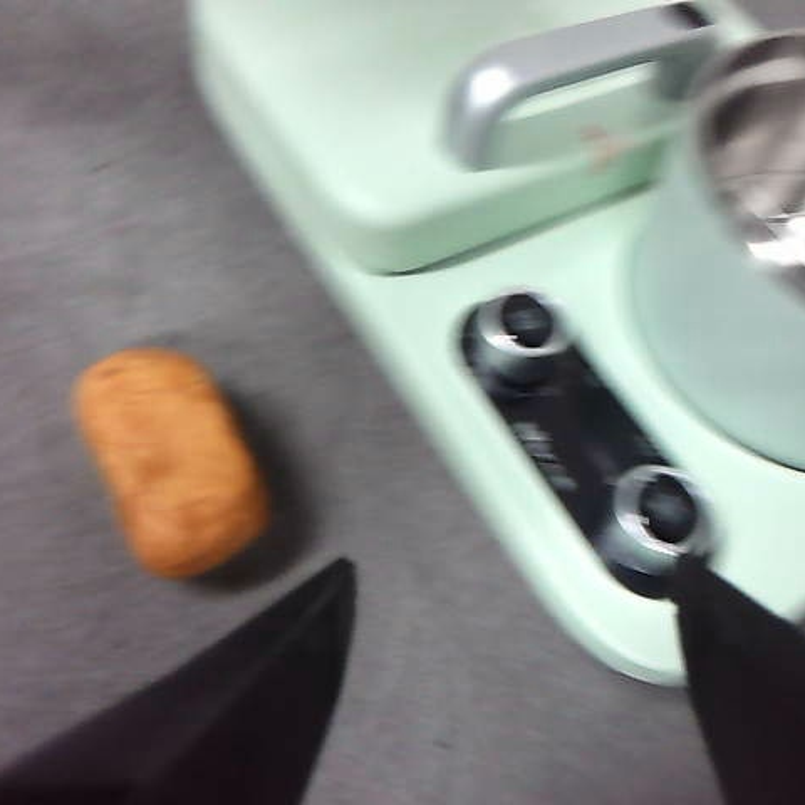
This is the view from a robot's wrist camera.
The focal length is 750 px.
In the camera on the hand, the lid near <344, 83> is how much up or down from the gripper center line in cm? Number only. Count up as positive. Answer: 8.1
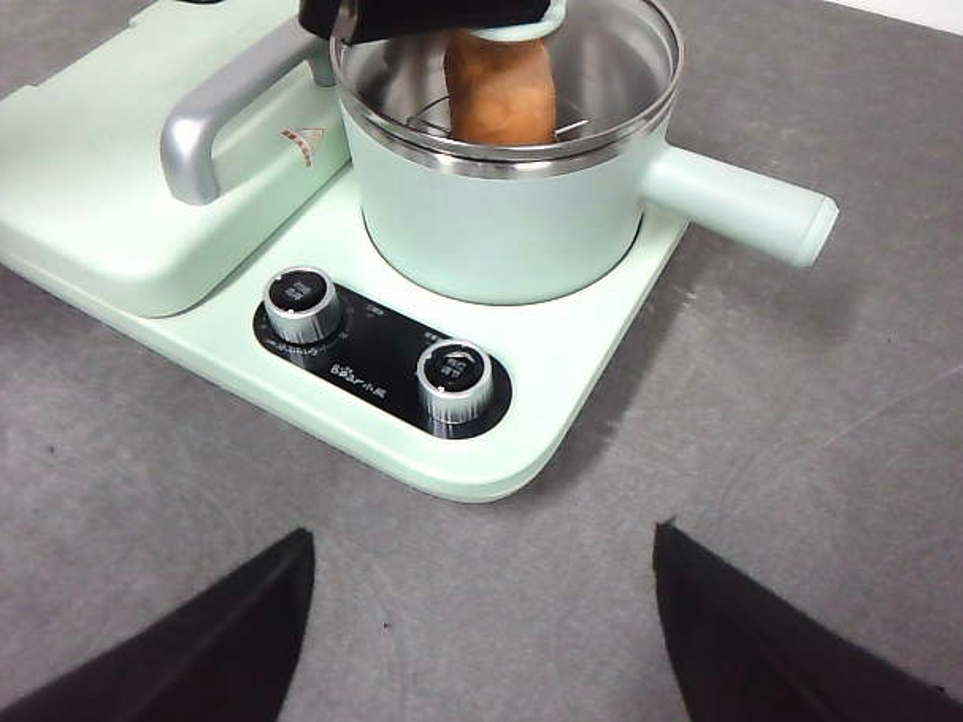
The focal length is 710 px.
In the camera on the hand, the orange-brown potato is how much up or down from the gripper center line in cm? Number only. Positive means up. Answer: 7.7
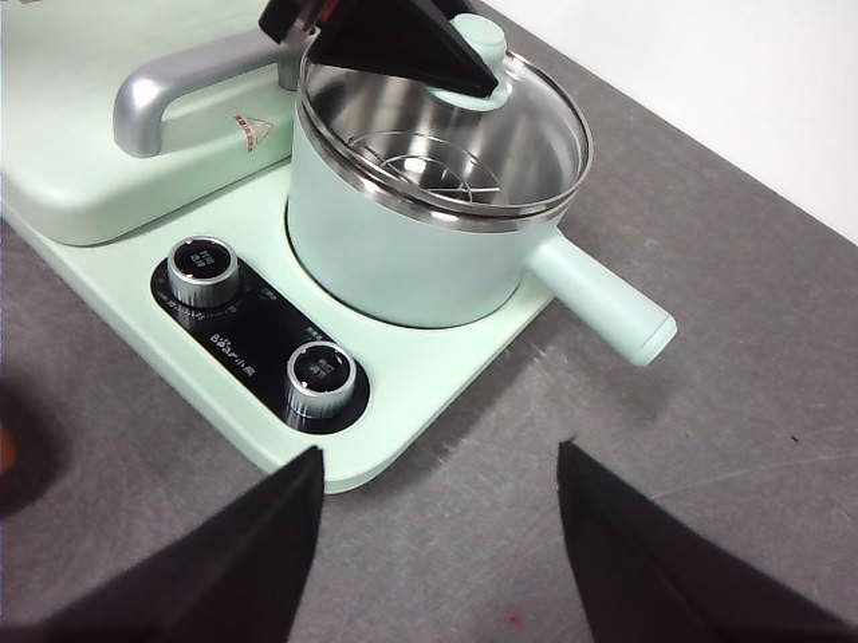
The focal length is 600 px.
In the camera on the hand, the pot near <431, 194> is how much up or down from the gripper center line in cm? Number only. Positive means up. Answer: 2.7
